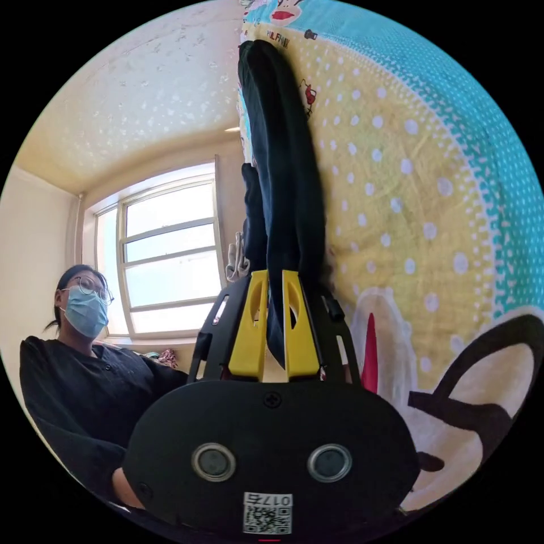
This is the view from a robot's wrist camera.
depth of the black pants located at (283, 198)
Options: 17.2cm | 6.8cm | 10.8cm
10.8cm
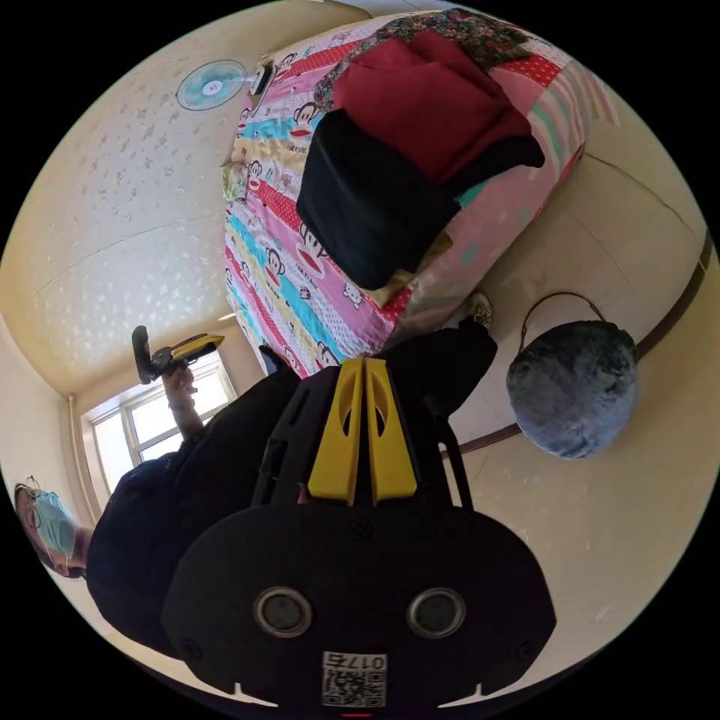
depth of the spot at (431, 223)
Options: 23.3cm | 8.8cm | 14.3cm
14.3cm
